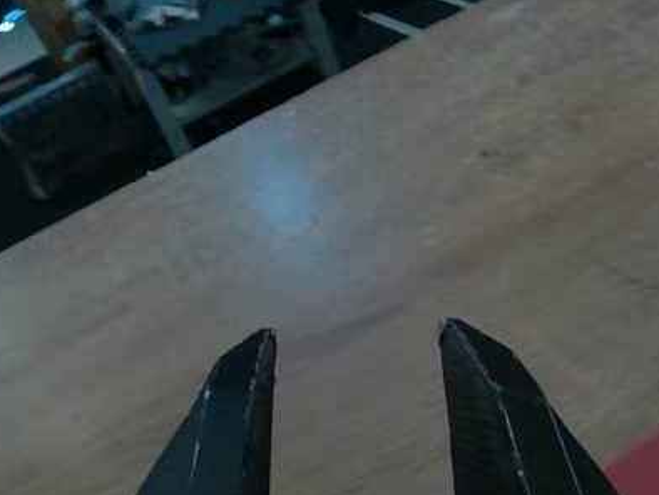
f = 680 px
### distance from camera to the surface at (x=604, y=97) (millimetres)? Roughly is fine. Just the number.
383

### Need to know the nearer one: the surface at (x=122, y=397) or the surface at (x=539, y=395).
surface at (x=539, y=395)

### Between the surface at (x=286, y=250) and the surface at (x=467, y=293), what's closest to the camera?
surface at (x=467, y=293)

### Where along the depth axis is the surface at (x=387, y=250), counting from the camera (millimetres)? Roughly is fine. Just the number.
343

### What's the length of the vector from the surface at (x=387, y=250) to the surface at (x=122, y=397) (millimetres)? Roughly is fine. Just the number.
147

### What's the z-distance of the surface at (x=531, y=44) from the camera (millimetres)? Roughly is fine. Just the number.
454

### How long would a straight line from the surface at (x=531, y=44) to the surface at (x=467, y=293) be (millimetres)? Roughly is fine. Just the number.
225

